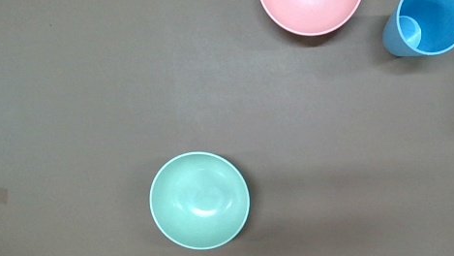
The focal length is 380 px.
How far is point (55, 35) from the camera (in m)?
0.52
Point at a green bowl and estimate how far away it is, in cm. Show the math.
Position in the image: (199, 199)
Edges: (150, 201), (249, 201)
Size in pixels = 249 - 150 = 99 px
Actual size ≈ 13.4 cm
Distance = focal length · actual size / size in pixels = 380 · 13.4 / 99 = 51.4 cm
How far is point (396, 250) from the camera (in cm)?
56.9
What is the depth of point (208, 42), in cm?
52.4
